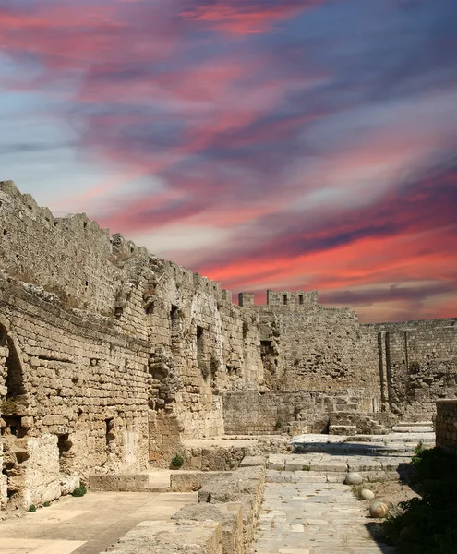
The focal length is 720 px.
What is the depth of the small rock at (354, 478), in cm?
1288.3
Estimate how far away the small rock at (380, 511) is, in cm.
963.3
